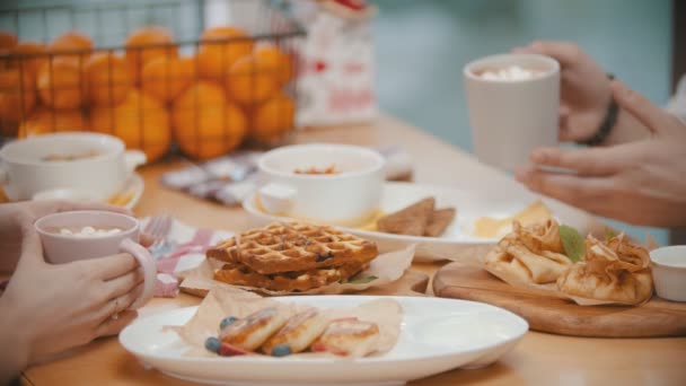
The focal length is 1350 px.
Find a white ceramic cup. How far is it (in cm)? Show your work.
Location: (323, 189)
Edge pixels: (262, 178), (383, 185)
Span in the image = sqrt((383 - 262)^2 + (185 - 178)^2) = 121 px
Physical span ≈ 11.6 cm
Distance = focal length * physical span / span in the image = 1350 * 11.6 / 121 = 129.4 cm
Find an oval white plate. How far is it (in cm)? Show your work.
Location: (442, 199)
Edge pixels: (253, 219), (557, 212)
Span in the image = sqrt((557 - 253)^2 + (219 - 212)^2) = 304 px
Physical span ≈ 30.8 cm
Distance = focal length * physical span / span in the image = 1350 * 30.8 / 304 = 136.8 cm
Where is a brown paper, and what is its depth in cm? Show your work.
Location: (377, 269)
Edge pixels: (181, 284), (411, 264)
Span in the image = sqrt((411 - 181)^2 + (284 - 264)^2) = 231 px
Physical span ≈ 20.1 cm
Distance = focal length * physical span / span in the image = 1350 * 20.1 / 231 = 117.5 cm
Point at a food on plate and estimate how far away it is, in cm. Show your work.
Location: (292, 256)
Edge pixels: (209, 256), (378, 252)
Span in the image = sqrt((378 - 209)^2 + (256 - 252)^2) = 169 px
Physical span ≈ 14.3 cm
Distance = focal length * physical span / span in the image = 1350 * 14.3 / 169 = 114.2 cm
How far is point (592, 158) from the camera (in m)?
1.318
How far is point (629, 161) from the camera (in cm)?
132.3
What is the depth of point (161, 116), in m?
1.557
